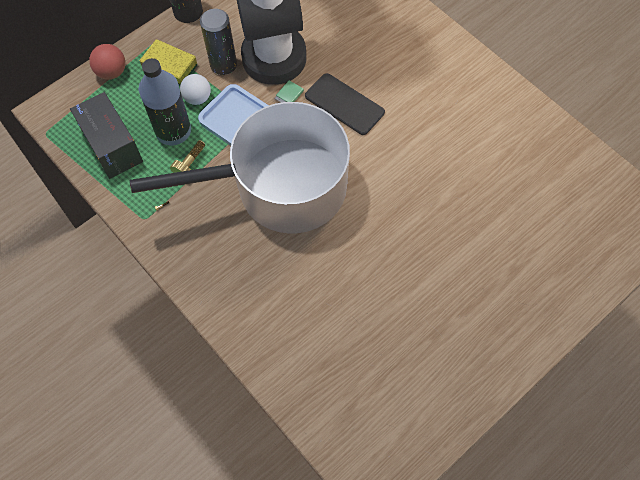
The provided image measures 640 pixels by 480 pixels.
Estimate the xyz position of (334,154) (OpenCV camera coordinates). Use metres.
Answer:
(0.026, -0.156, 1.393)

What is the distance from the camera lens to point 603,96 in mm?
2513

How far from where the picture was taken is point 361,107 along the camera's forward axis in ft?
4.721

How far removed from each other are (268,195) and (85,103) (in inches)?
14.53

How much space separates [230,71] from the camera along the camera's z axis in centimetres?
147.9

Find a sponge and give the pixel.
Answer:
(171,59)

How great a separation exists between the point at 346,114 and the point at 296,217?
26.5cm

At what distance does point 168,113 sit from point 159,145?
10.5 centimetres

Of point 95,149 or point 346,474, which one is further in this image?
point 95,149

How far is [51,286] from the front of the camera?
2.259 m

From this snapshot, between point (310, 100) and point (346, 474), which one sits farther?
point (310, 100)

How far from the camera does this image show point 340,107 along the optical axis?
1.440 metres

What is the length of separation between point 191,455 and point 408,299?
1024 millimetres

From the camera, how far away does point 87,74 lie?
4.898 ft

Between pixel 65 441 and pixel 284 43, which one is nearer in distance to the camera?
pixel 284 43

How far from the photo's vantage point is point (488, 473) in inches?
79.17

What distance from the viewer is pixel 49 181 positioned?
82.39 inches

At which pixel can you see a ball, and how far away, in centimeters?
(195, 89), 141.0 centimeters

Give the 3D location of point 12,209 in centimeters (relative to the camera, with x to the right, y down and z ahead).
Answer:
(-95.4, -9.5, 237.1)
